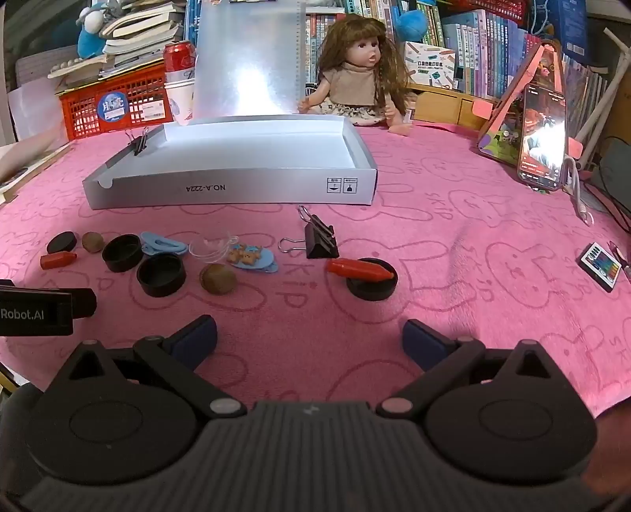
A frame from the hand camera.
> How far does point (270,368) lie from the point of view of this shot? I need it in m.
The depth is 0.140 m.
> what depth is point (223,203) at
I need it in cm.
It's 25.8 cm away.
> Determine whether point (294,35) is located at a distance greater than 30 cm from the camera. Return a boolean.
True
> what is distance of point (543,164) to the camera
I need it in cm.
That's 33.2 cm.
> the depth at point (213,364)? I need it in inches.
Somewhere near 5.5 in.
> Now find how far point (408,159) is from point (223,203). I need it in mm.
261 mm
